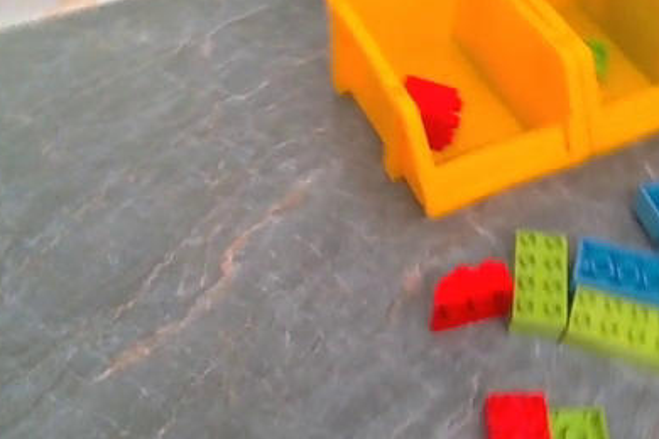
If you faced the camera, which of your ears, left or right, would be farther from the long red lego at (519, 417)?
right
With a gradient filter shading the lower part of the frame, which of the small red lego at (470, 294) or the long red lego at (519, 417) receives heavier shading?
the long red lego
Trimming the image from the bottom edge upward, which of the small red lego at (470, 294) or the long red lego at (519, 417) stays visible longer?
the small red lego
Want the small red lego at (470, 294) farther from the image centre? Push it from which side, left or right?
left
